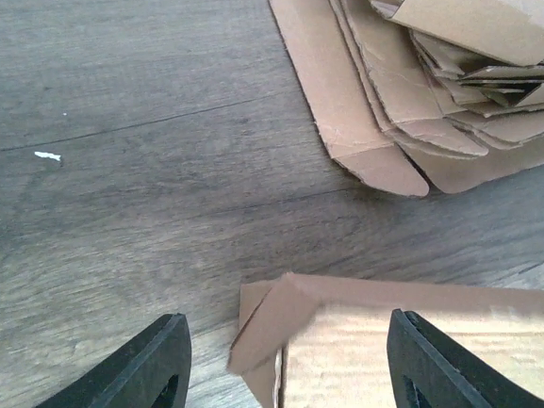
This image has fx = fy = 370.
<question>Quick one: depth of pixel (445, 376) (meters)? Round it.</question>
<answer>0.06 m</answer>
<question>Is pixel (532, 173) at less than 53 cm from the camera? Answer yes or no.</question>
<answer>Yes</answer>
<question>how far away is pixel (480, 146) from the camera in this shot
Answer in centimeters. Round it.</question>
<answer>26 cm</answer>
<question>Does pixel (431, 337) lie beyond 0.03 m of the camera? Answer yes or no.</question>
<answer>Yes</answer>
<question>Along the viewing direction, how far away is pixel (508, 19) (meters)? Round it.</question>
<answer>0.23 m</answer>
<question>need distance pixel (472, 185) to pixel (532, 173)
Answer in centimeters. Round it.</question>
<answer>9 cm</answer>
